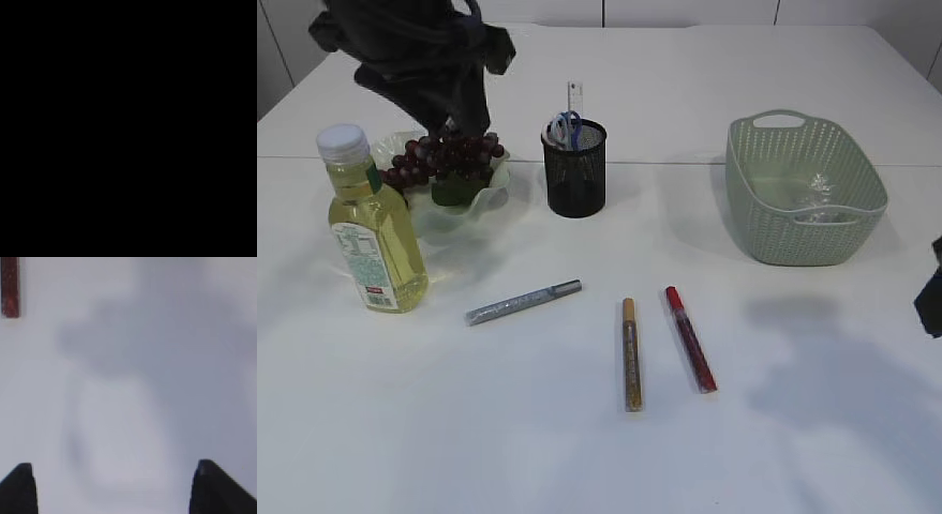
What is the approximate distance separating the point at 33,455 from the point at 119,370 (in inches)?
4.03

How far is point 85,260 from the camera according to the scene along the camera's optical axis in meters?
0.331

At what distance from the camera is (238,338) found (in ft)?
1.066

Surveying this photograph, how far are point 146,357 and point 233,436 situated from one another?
9.7 centimetres

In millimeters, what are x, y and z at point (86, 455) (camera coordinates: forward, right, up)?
(329, -35, -59)

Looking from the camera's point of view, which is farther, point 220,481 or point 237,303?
point 237,303

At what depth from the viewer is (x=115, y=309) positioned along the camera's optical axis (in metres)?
0.329

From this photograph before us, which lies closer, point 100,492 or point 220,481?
point 220,481

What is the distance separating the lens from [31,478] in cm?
10.7

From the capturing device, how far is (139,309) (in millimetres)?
328

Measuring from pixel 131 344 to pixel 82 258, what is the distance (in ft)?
0.272

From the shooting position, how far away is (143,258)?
32.9cm

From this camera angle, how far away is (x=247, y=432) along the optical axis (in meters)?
0.324

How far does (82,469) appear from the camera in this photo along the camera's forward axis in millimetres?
329

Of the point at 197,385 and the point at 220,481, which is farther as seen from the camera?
the point at 197,385

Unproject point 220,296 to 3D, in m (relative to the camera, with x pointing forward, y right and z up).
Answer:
(0.326, 0.075, 0.073)

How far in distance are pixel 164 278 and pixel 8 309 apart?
0.433ft

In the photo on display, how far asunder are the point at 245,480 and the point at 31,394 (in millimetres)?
191

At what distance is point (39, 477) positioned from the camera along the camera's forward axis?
0.330 m

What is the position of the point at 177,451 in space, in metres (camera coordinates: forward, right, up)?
(0.326, 0.041, -0.055)

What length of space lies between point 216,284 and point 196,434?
0.125 metres
